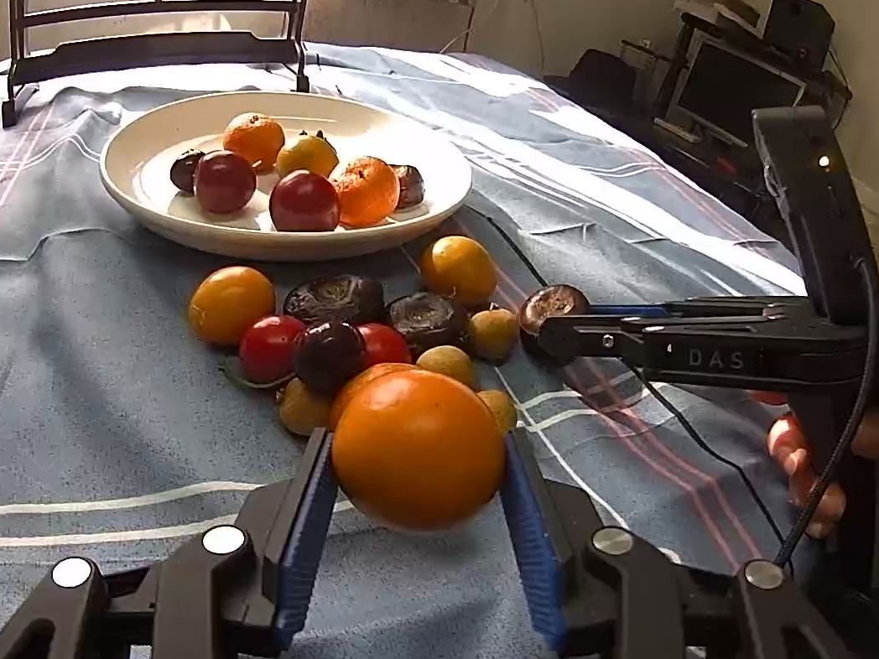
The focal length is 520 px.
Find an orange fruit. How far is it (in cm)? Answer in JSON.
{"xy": [418, 448], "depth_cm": 10.4}
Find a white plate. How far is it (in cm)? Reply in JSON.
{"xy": [143, 185], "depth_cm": 29.7}
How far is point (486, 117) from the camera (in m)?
0.610
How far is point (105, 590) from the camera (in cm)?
6.4
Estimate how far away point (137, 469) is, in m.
0.161
